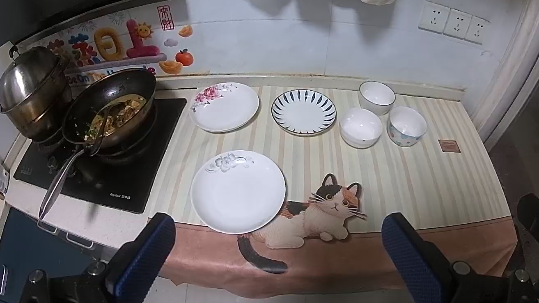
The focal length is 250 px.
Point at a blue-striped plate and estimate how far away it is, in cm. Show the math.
Position in the image: (304, 113)
Edge pixels: (271, 112), (336, 112)
Apparent size = 336 - 271 = 65 px
Real size ~ 19.0 cm
Depth = focal length * real size / apparent size = 250 * 19.0 / 65 = 73.1 cm
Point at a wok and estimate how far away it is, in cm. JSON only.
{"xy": [137, 81], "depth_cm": 68.6}
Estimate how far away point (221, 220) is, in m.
0.53
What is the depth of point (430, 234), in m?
0.48
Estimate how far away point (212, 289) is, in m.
1.08
